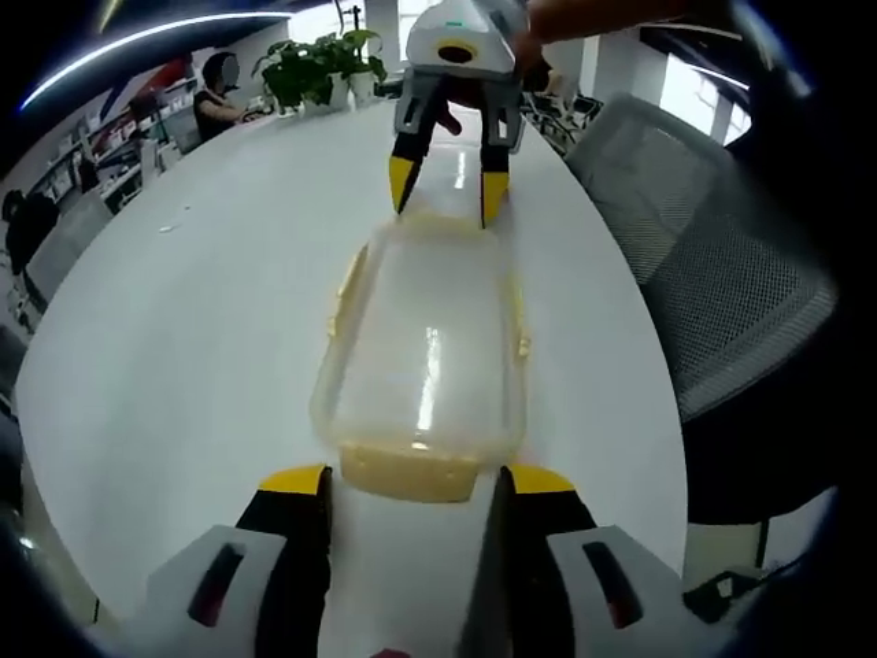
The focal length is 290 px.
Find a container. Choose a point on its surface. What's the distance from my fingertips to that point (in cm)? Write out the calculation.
Where the fingertips would meet: at (423, 443), depth ~ 12.4 cm
Container: at (418, 400), depth ~ 15.1 cm
Forward = object depth - fingertip depth = 15.1 - 12.4 = 2.7 cm
Right of the fingertips ~ -0.3 cm
Down from the fingertips ~ -1.4 cm
Distance = sqrt(forward**2 + right**2 + down**2) = sqrt(2.7**2 + (-0.3)**2 + (-1.4)**2) = 3.1 cm
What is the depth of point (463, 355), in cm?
16.8
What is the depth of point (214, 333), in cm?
17.6
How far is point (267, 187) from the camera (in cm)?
31.9
